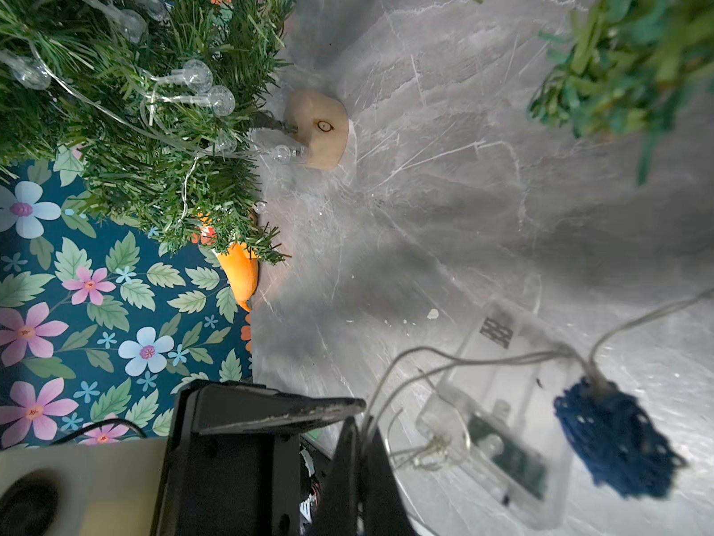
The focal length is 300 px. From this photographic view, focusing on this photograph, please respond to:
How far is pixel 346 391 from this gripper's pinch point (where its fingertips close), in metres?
0.302

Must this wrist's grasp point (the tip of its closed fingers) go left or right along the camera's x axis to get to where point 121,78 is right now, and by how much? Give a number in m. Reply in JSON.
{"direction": "left", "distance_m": 0.143}

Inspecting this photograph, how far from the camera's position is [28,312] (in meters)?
0.492

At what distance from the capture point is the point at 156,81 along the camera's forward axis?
17.2 centimetres

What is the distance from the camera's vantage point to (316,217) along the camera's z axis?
41.9 cm

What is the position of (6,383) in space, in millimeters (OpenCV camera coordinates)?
(-561, 171, 476)

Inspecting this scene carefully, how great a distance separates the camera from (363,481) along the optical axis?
0.241 ft

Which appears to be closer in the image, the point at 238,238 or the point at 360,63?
the point at 238,238

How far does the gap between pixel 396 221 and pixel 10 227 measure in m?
0.634

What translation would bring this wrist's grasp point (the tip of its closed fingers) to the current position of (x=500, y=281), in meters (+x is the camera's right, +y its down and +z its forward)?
(0.108, -0.039, 0.130)

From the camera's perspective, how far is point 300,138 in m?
0.335

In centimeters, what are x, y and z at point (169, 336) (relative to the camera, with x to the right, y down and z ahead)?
(-38.9, 13.2, 62.0)

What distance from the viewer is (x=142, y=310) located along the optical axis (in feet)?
1.937

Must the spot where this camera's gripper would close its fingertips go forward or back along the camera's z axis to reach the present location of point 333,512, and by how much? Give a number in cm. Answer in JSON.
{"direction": "back", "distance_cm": 3.1}

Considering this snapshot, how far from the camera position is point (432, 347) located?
277 millimetres

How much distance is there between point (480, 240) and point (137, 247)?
63.7 centimetres

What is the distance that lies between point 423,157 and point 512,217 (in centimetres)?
9.8

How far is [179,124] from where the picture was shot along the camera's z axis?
195mm

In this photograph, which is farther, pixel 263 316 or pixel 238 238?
pixel 263 316

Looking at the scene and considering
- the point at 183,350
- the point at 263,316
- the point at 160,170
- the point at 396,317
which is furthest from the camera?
the point at 183,350

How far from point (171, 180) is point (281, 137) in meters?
0.122

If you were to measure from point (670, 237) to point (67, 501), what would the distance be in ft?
0.922

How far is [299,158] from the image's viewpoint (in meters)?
0.333

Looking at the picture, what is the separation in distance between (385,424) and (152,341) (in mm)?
519

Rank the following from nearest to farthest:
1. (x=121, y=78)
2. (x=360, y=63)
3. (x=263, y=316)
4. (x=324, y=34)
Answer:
(x=121, y=78), (x=360, y=63), (x=324, y=34), (x=263, y=316)

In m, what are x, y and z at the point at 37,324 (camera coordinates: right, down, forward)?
(-0.539, 0.088, 0.499)

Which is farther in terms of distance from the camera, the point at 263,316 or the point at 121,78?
the point at 263,316
